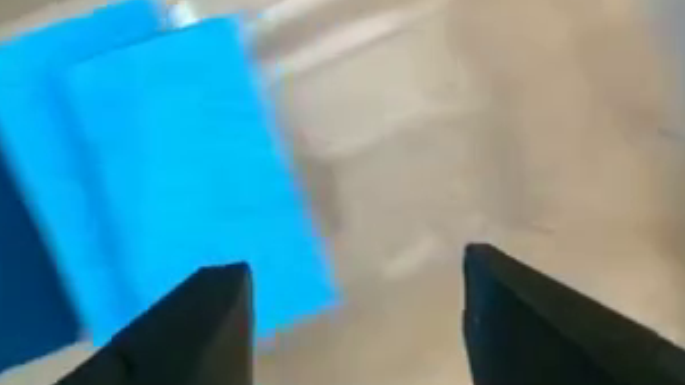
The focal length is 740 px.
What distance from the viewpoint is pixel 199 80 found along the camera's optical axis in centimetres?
22.5

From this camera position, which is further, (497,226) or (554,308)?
(497,226)

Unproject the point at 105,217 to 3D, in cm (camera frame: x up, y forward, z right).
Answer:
(-0.8, 22.3, -7.3)

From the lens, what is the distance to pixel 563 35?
0.916 feet

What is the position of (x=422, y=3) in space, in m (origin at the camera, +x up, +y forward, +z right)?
(0.069, 0.269, 0.029)

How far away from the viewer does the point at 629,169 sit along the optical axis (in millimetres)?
289

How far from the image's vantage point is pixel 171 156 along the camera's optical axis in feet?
0.740

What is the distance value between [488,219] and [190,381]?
22.3 centimetres

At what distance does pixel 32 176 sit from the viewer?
0.711ft

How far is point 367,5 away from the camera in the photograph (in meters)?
0.265

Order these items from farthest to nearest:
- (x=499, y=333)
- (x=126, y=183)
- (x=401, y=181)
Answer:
(x=401, y=181), (x=126, y=183), (x=499, y=333)

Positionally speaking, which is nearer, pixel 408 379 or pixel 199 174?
pixel 199 174

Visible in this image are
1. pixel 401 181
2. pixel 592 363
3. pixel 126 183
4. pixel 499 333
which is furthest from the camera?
pixel 401 181

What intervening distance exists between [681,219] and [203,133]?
0.616 ft

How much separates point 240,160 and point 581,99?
5.32 inches

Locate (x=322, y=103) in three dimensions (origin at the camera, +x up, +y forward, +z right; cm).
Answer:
(3.2, 26.5, -0.8)

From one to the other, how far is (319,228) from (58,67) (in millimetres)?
107

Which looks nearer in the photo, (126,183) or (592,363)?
(592,363)

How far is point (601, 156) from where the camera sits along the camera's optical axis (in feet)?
0.940

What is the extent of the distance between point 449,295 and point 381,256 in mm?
30

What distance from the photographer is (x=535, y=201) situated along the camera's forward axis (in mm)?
284

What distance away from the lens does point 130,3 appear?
0.747ft

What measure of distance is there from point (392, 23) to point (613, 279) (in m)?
0.129
